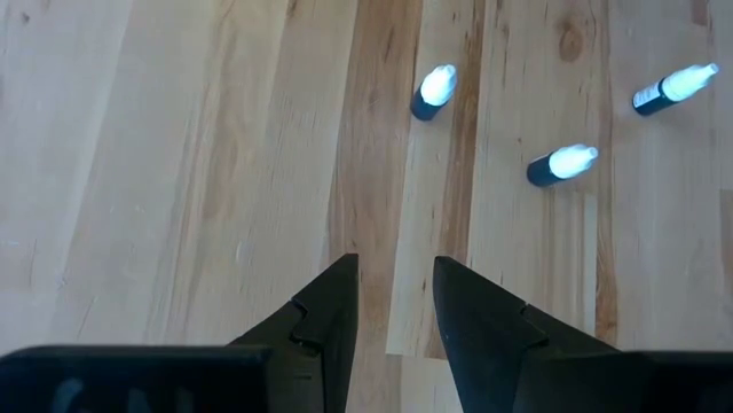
**Question:** Report fingertip-to-white-capped bottle at pixel 680,85 range. Answer in inches. Just the number.
**Answer:** 9.6

